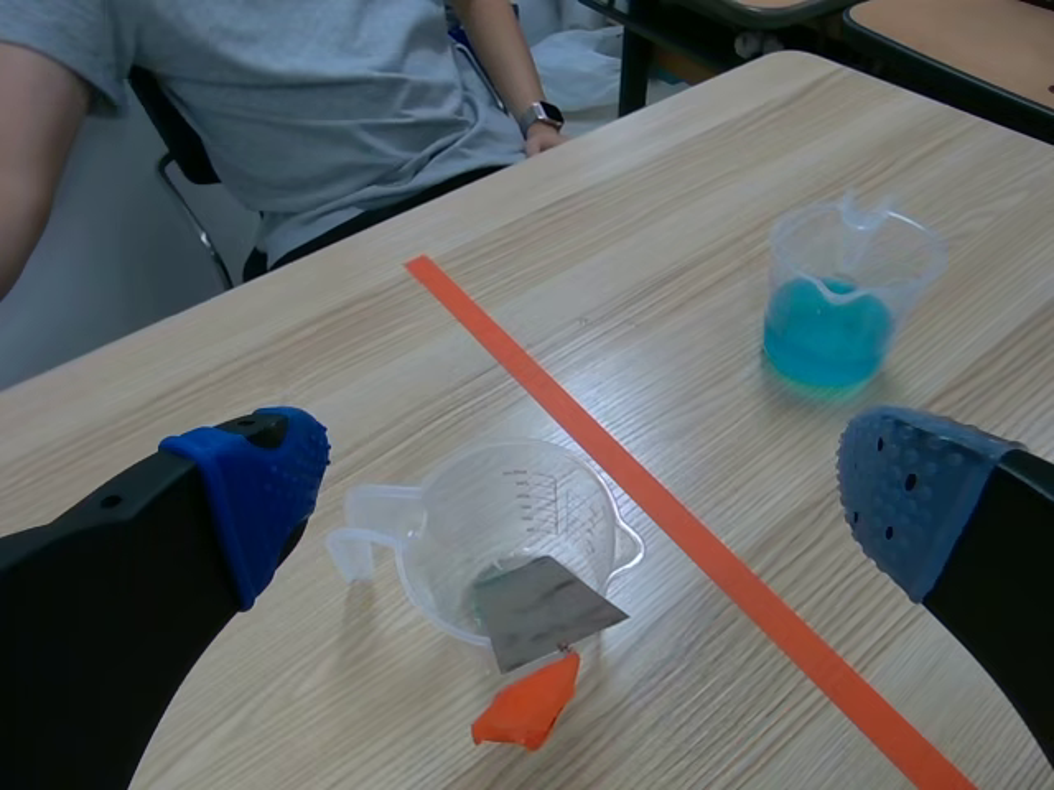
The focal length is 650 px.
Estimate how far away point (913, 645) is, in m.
0.31
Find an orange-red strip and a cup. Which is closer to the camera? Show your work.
Orange-red strip: pixel (840, 682), depth ~ 30.5 cm
Cup: pixel (850, 272), depth ~ 42.5 cm
Comparison: 30.5 < 42.5
Closer to the camera: orange-red strip
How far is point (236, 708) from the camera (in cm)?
31.1
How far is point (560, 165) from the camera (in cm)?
59.9
